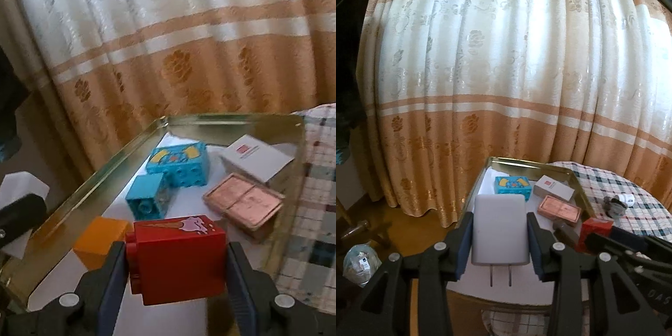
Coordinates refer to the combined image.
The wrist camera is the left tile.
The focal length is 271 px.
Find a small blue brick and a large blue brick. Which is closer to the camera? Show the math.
Small blue brick: pixel (147, 199), depth: about 25.3 cm
Large blue brick: pixel (180, 162), depth: about 27.9 cm
Depths: 25.3 < 27.9
Answer: small blue brick
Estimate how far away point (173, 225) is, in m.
0.126
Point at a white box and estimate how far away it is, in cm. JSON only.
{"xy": [257, 157], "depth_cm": 25.2}
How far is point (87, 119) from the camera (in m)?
0.893
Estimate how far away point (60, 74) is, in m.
0.822
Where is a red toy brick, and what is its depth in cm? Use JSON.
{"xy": [180, 263], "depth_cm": 11.1}
